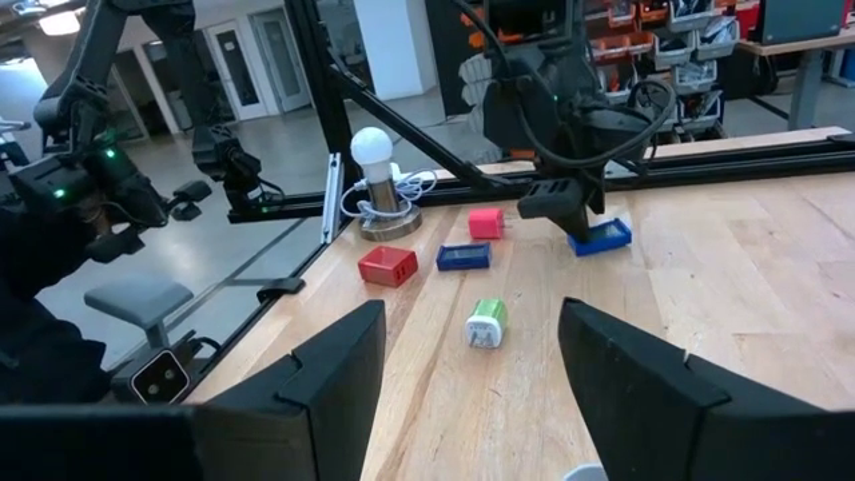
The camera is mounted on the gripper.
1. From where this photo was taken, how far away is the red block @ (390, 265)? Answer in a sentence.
The depth is 499 millimetres.
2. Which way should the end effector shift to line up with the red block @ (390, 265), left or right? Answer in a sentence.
I'm going with left.
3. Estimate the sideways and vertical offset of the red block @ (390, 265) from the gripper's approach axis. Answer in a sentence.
Shift 56 millimetres left and 143 millimetres down.
